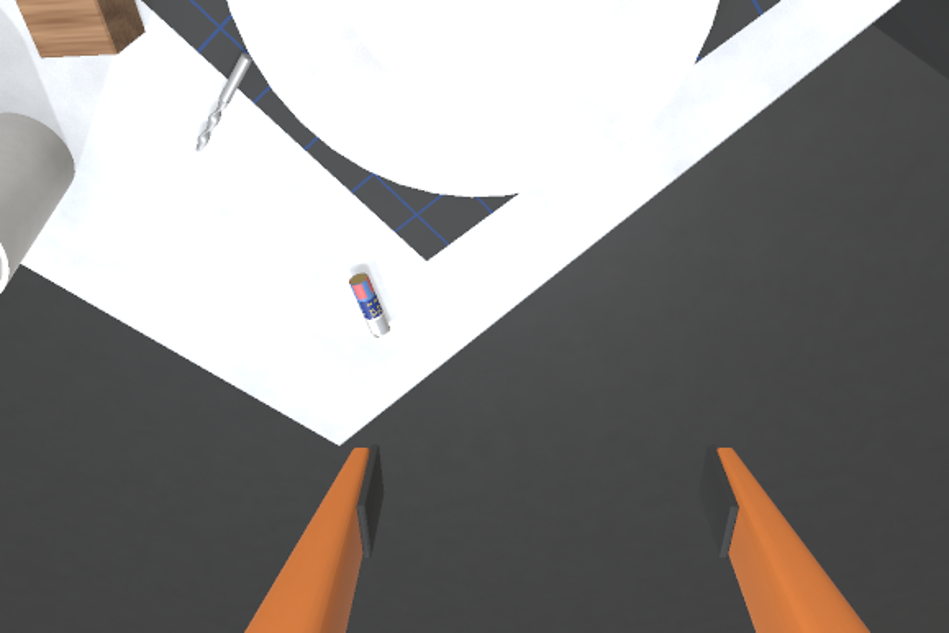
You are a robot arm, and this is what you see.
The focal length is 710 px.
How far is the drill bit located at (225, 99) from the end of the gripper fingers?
roughly 34.2 cm
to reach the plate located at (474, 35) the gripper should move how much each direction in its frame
left: 2.5 cm, up: 5.4 cm, forward: 29.3 cm
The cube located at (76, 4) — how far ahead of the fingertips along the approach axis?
roughly 25.1 cm
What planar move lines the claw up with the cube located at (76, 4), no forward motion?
left: 22.2 cm, up: 7.6 cm
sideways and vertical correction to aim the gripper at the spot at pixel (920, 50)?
right: 25.7 cm, up: 3.7 cm
